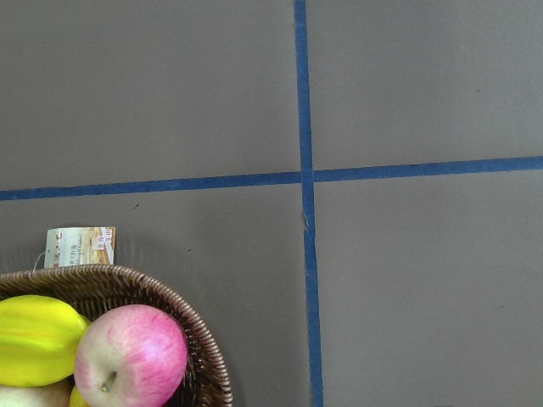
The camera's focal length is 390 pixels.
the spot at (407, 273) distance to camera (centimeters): 32.6
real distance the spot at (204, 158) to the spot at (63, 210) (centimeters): 15.0
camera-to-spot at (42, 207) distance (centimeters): 38.2
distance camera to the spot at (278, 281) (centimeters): 34.4
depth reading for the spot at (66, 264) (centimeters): 36.2
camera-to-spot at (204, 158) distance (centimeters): 35.5
